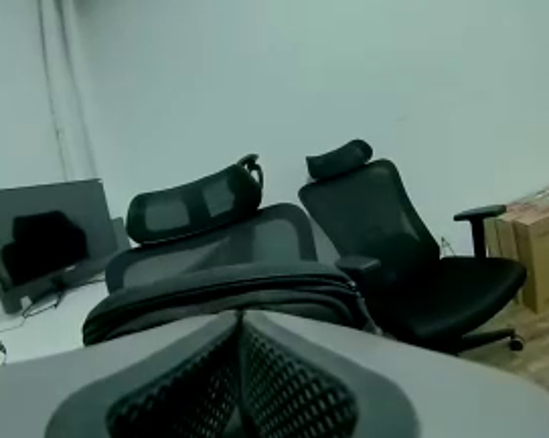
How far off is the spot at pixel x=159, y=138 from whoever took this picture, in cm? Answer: Its depth is about 169 centimeters.
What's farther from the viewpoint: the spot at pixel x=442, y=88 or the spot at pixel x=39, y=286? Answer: I'd go with the spot at pixel x=442, y=88.
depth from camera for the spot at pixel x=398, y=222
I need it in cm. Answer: Roughly 148 centimeters from the viewpoint.
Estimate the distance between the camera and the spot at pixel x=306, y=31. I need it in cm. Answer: The camera is 153 centimeters from the spot at pixel x=306, y=31.
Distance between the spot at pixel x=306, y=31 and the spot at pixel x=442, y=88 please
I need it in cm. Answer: roughly 83 centimeters
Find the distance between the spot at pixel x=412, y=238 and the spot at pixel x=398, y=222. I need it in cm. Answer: Looks like 10 centimeters.
